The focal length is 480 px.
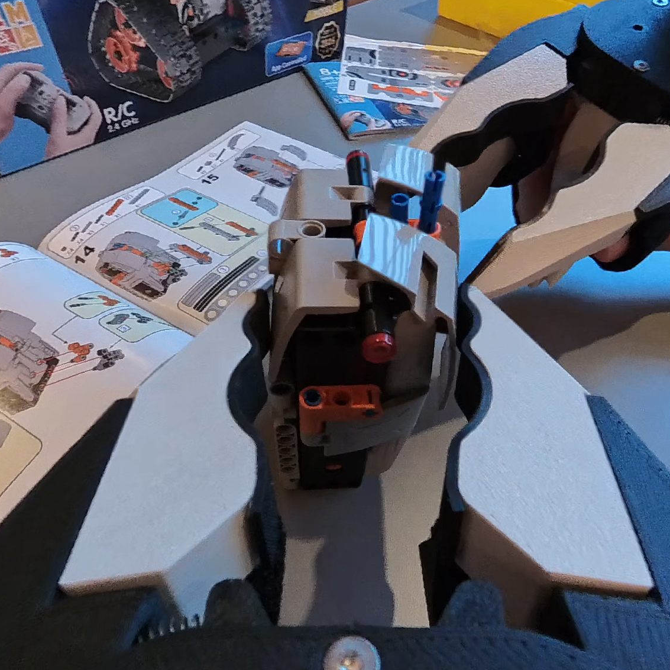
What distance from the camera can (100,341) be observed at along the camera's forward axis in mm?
217

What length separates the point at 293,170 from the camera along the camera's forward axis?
0.337 meters

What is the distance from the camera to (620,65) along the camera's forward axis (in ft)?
0.567

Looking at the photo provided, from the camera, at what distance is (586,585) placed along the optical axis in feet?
0.194

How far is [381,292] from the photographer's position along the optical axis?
4.37 inches

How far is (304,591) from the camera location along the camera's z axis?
6.84 inches

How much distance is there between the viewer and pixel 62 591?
6.4cm

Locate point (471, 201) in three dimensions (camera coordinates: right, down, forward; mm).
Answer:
(64, -61, 216)

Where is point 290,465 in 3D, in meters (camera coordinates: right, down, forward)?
(-0.015, 0.047, 0.172)

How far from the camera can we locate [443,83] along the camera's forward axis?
1.422 ft

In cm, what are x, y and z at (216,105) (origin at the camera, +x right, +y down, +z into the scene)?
(-9.3, -18.5, 39.3)

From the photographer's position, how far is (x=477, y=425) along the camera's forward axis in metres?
0.083
